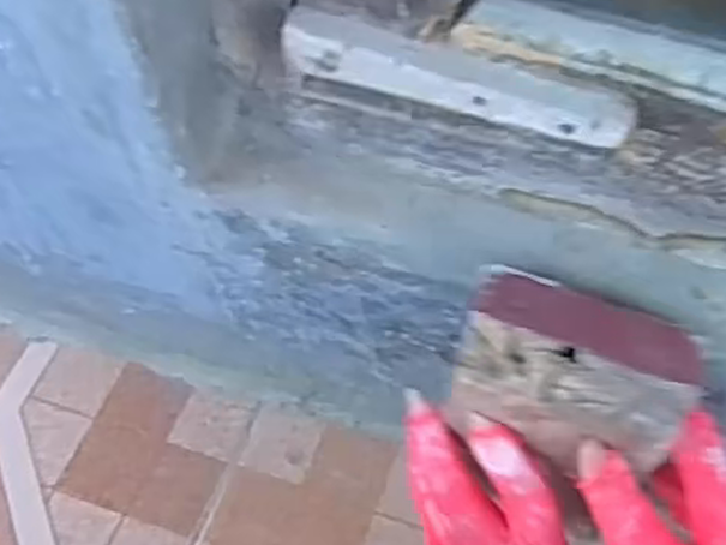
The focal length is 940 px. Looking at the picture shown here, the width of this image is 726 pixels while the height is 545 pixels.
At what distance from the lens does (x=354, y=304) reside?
0.464 meters

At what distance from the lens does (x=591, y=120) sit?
0.325 meters

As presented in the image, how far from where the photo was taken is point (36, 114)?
0.422m

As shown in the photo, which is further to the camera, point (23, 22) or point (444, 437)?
point (444, 437)

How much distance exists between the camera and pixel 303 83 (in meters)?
0.399

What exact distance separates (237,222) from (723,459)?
232mm

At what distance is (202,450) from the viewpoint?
0.613 metres

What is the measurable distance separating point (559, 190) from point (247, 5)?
0.145 metres

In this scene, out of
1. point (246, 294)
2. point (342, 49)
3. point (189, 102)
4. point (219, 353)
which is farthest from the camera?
point (219, 353)

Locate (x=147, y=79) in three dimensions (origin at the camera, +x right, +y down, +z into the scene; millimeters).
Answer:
(-80, -73, 365)

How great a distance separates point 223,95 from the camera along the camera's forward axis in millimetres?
416

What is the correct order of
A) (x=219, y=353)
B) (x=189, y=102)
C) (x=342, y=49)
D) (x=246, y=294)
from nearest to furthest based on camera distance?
(x=342, y=49) → (x=189, y=102) → (x=246, y=294) → (x=219, y=353)

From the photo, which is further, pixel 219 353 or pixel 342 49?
pixel 219 353

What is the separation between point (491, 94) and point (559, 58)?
0.028m

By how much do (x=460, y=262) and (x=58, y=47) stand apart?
17.8cm

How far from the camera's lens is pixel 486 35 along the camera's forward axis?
1.101 feet

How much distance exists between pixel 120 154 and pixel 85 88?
0.041 metres

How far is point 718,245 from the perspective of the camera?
380mm

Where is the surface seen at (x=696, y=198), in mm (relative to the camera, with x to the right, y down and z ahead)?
(132, -29, 359)

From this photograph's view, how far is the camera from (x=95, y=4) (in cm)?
33.1

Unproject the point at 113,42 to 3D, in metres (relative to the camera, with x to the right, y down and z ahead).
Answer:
(-0.088, -0.082, 0.348)

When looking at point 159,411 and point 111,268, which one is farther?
point 159,411

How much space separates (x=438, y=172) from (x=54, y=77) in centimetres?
15.9
